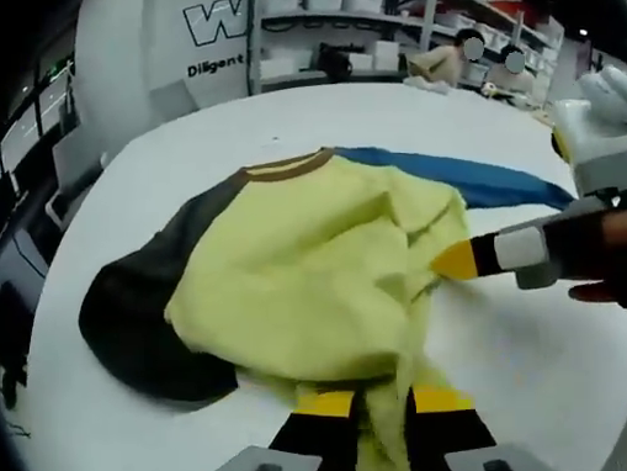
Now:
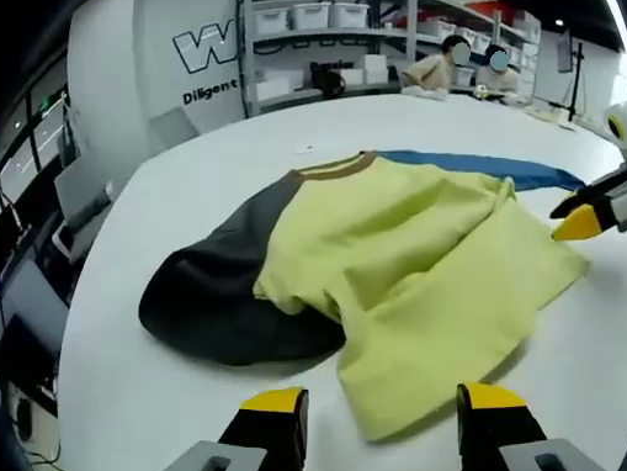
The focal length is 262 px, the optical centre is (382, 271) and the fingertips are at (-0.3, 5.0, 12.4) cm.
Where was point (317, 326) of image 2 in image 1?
[214, 365]
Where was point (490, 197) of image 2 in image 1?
[431, 216]
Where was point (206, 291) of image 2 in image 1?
[126, 311]
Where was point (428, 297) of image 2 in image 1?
[320, 344]
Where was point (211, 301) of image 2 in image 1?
[131, 322]
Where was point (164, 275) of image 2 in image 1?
[95, 290]
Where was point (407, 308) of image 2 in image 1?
[298, 356]
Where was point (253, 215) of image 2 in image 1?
[189, 220]
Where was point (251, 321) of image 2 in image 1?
[162, 349]
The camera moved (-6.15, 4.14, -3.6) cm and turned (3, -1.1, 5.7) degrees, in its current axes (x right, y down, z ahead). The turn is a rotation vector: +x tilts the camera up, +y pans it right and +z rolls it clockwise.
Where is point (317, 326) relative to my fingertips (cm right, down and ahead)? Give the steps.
In image 1: (214, 365)
Lens distortion: too large to triangulate
Depth: about 16.8 cm
Right of the camera: about -4.4 cm
Down from the camera: about 3.7 cm
Offset = (right, down, depth) - fingertips = (-4.4, 3.7, 16.8) - (-0.3, 5.0, 12.4) = (-4.1, -1.3, 4.4) cm
Between the fingers? no
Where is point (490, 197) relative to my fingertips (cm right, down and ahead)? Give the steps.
In image 1: (431, 216)
Lens distortion: too large to triangulate
Depth: about 25.3 cm
Right of the camera: about 11.4 cm
Down from the camera: about -7.7 cm
Offset = (right, down, depth) - fingertips = (11.4, -7.7, 25.3) - (-0.3, 5.0, 12.4) = (11.7, -12.7, 12.9) cm
Between the fingers? no
